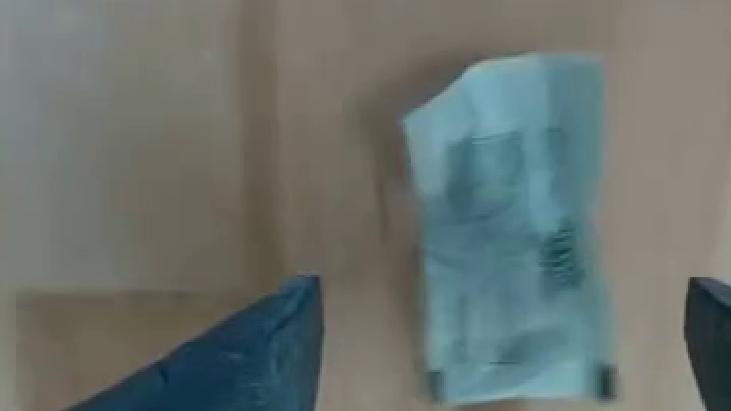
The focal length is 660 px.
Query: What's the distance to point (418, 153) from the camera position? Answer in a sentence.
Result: The camera is separated from point (418, 153) by 10.9 cm.
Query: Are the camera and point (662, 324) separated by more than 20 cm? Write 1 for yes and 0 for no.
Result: 0
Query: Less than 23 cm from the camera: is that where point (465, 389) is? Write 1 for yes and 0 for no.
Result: 1
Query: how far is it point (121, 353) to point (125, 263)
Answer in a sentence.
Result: In the real scene, point (121, 353) and point (125, 263) are separated by 1.6 cm, point to point.
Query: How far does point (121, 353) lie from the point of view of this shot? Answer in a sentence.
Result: Relative to the camera, point (121, 353) sits at a depth of 11.9 cm.
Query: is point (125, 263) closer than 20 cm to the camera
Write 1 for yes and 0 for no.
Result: 1
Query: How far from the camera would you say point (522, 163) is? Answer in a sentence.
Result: The camera depth at point (522, 163) is 10.7 cm.
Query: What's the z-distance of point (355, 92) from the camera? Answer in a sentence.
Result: In camera coordinates, point (355, 92) has a depth of 10.7 cm.
